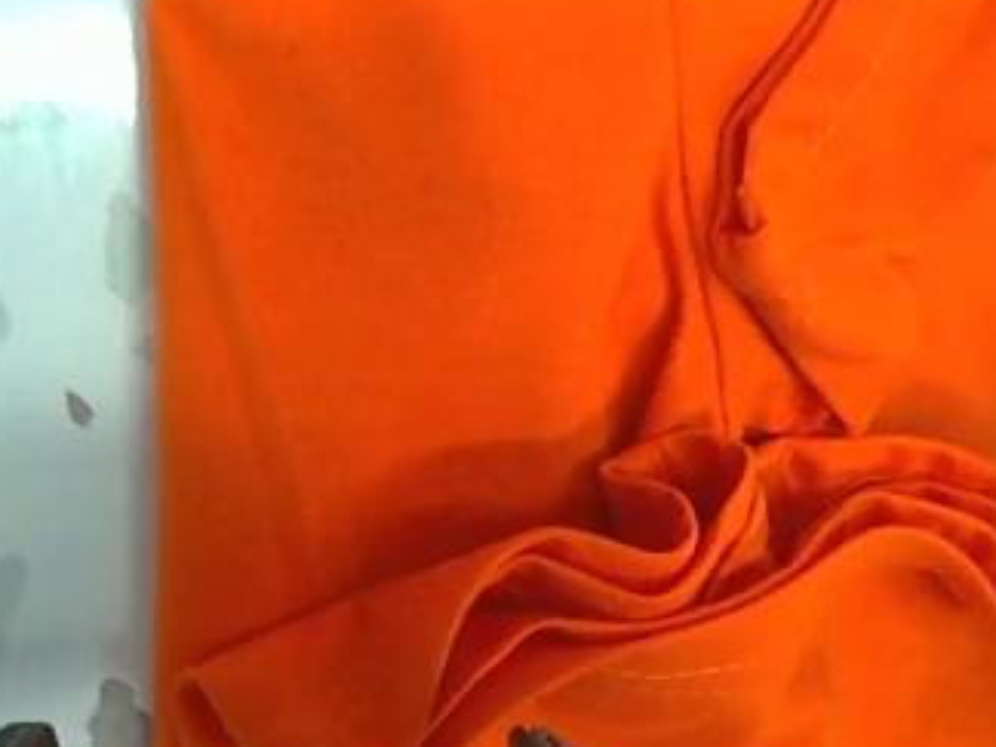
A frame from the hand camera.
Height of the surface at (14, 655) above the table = 0 mm
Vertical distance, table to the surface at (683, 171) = 19 mm
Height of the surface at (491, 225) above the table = 19 mm
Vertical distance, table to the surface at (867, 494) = 30 mm
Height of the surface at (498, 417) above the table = 16 mm
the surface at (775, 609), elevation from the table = 43 mm
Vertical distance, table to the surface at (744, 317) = 23 mm
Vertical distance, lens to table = 168 mm
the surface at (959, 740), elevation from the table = 19 mm
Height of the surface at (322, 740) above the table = 30 mm
